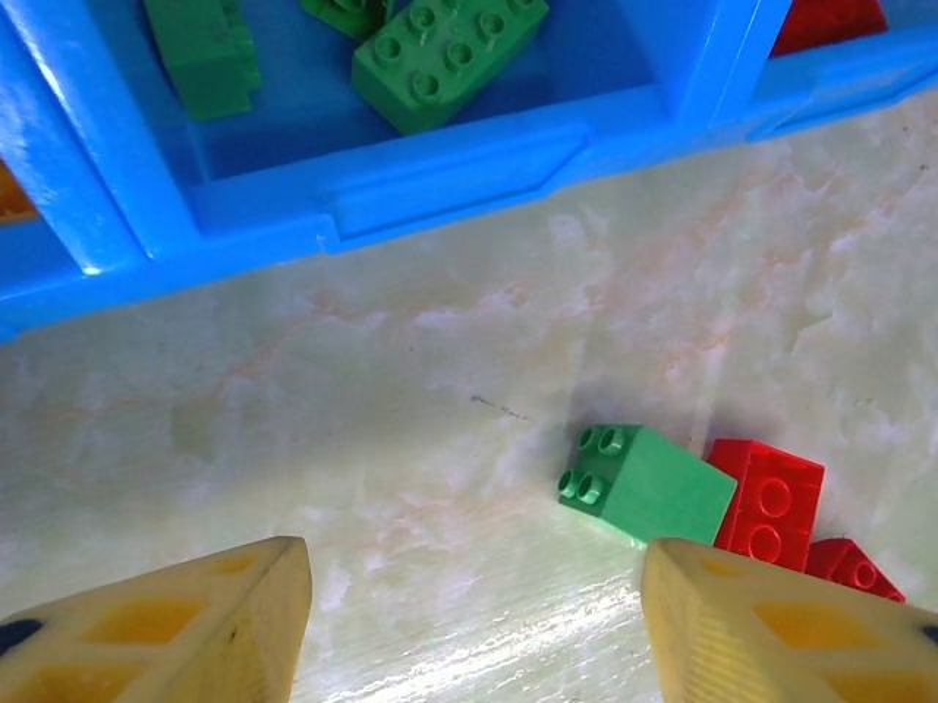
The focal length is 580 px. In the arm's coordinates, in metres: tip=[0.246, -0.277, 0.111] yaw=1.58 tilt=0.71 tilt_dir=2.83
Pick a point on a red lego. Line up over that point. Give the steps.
Red lego: at (767, 526)
Going straight down, the gripper lands at: (401, 487)
Error right in the picture ≈ 0.120 m
Error up in the picture ≈ -0.013 m
Picture right, in the arm's axes = (cos(yaw), sin(yaw)) = (cos(1.58), sin(1.58)) = (-0.009, 1.000)
Picture up, in the arm's axes = (-sin(yaw), cos(yaw)) = (-1.000, -0.009)
Move = error right × picture right + error up × picture up = 0.120 × (-0.009, 1.000) + (-0.013) × (-1.000, -0.009) = (0.012, 0.120) m
New position = tip + move = (0.246, -0.277) + (0.012, 0.120) = (0.258, -0.157) m
Length of the move = √(0.012² + 0.120²) = 0.121 m
Lined up to begin with (within 0.02 m)? 0.121 ≥ 0.02, so no
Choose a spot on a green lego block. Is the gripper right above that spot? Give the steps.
Green lego block: at (633, 479)
Going straight down, the gripper lands at: (401, 487)
Error right in the picture ≈ 0.065 m
Error up in the picture ≈ 0.004 m
Picture right, in the arm's axes = (cos(yaw), sin(yaw)) = (cos(1.58), sin(1.58)) = (-0.009, 1.000)
Picture up, in the arm's axes = (-sin(yaw), cos(yaw)) = (-1.000, -0.009)
Move = error right × picture right + error up × picture up = 0.065 × (-0.009, 1.000) + 0.004 × (-1.000, -0.009) = (-0.005, 0.065) m
New position = tip + move = (0.246, -0.277) + (-0.005, 0.065) = (0.241, -0.212) m
Length of the move = √((-0.005)² + 0.065²) = 0.065 m
Lined up (within 0.02 m)? 0.065 ≥ 0.02, so no
